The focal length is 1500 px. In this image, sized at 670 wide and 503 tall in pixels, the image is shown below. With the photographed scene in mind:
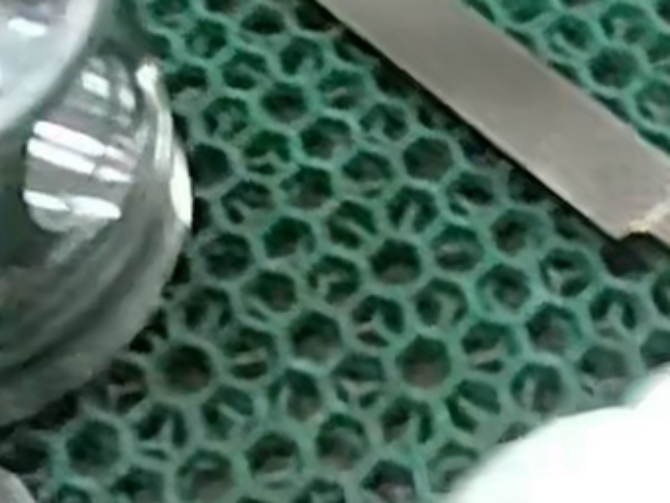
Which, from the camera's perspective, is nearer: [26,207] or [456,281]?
[26,207]

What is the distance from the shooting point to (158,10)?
0.311m

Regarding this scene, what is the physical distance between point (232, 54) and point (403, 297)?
0.067 meters

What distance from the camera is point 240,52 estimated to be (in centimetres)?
30.4

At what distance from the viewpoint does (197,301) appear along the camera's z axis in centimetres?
27.6

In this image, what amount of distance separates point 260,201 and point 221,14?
4.7 centimetres

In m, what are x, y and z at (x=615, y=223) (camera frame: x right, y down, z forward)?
(0.051, -0.005, 0.270)

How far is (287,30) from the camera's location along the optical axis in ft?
1.001

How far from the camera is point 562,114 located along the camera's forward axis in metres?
0.282

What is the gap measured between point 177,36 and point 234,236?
50 mm

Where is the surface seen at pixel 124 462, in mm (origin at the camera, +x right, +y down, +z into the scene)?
(-36, 36, 261)

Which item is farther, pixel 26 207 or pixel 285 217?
pixel 285 217

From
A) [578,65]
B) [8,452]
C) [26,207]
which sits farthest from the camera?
[578,65]

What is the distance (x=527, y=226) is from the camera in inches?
10.96

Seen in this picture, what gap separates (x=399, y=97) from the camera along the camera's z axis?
0.968 ft

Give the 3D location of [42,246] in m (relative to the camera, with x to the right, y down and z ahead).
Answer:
(-0.045, -0.001, 0.233)

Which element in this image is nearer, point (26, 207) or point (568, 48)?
point (26, 207)

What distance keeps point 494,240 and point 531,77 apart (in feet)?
0.113

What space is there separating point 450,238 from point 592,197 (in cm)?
2.7

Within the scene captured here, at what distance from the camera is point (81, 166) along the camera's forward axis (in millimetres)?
243

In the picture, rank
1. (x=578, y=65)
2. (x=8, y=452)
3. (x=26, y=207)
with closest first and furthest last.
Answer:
1. (x=26, y=207)
2. (x=8, y=452)
3. (x=578, y=65)

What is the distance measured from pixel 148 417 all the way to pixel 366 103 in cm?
7.6

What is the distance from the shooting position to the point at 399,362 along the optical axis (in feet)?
0.873
